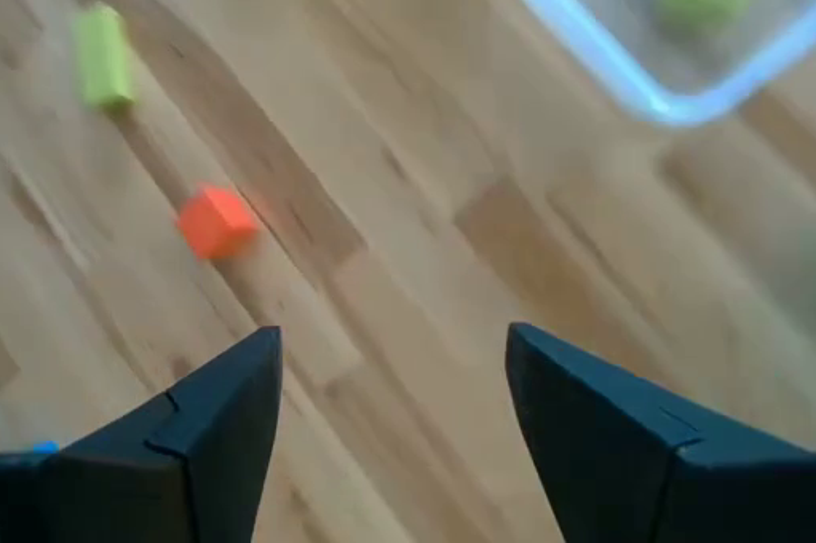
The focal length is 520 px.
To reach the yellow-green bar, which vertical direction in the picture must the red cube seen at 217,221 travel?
up

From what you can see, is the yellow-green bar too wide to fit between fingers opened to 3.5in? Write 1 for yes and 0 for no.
0

